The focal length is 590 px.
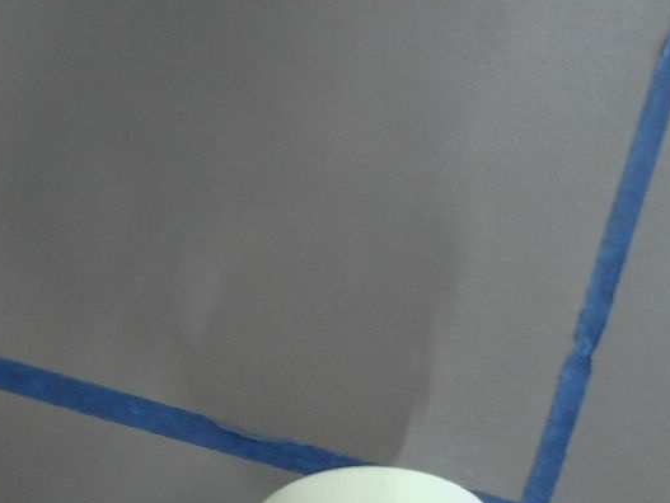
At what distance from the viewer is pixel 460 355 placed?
19.5 centimetres

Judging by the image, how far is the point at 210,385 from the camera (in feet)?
0.625

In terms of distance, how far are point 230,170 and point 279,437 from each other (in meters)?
0.087

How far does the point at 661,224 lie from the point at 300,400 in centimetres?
13.3

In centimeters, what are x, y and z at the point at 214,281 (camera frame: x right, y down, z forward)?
(-3.9, 1.0, 18.9)

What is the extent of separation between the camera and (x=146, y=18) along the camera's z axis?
183 mm

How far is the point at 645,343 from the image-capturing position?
20.0 centimetres

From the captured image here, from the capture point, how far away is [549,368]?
0.198m

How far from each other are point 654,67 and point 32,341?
0.220 meters

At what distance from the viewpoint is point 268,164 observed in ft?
0.617

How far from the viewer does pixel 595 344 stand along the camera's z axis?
19.9cm

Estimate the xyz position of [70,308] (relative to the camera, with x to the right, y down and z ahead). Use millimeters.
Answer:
(-83, 18, 186)

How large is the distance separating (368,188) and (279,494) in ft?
0.312

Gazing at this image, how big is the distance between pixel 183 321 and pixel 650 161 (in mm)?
162

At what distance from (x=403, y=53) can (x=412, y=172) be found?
0.125 ft

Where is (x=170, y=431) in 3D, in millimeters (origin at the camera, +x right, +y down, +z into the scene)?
(-53, 58, 191)

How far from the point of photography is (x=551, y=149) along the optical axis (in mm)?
194

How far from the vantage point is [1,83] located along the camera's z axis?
181 millimetres
